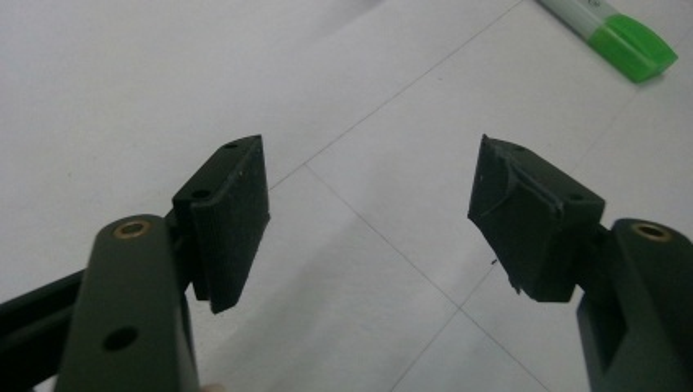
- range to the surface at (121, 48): 20 cm
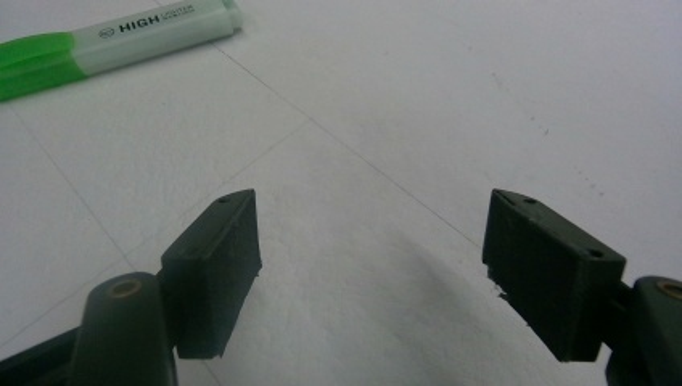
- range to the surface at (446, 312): 12 cm
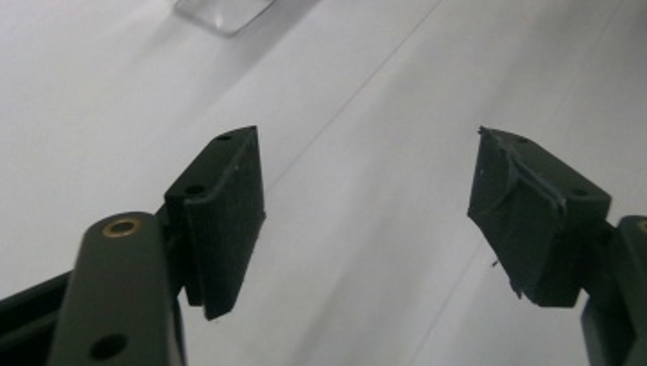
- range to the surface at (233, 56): 23 cm
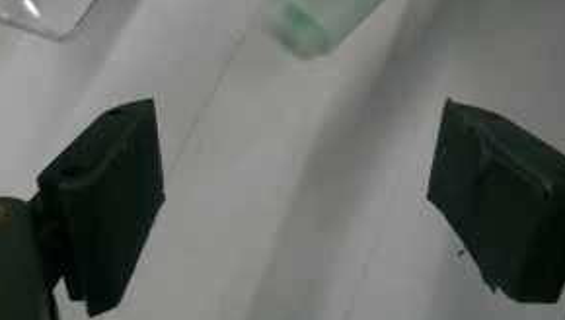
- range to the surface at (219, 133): 19 cm
